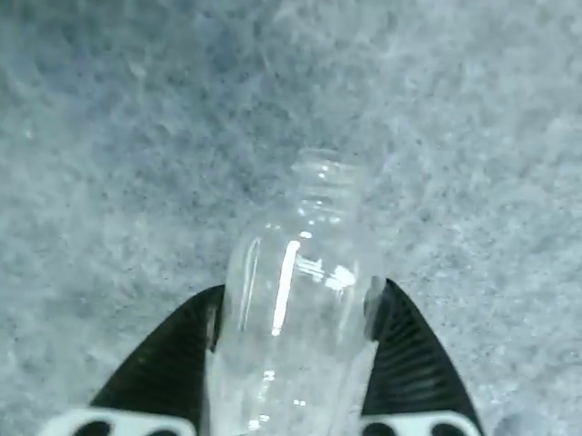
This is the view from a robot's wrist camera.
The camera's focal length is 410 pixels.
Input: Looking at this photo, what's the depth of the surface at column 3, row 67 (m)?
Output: 0.122
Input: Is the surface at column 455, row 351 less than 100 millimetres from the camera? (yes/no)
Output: no
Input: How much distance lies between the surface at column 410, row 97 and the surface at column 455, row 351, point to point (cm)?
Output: 10.3
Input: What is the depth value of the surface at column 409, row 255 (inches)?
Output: 6.0
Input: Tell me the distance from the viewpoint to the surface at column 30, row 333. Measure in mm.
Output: 151
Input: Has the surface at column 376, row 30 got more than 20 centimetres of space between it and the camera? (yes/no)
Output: no
